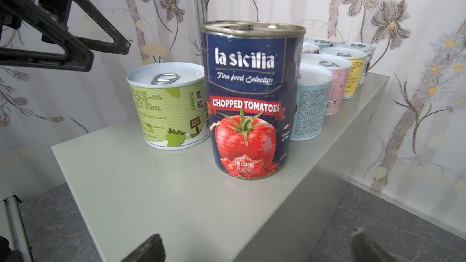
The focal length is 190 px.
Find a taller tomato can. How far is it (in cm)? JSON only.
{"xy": [251, 54], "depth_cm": 11.2}
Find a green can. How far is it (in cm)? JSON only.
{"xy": [168, 91], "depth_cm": 16.3}
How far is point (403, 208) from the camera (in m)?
0.589
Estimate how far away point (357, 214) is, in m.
0.553
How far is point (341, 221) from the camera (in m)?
0.531
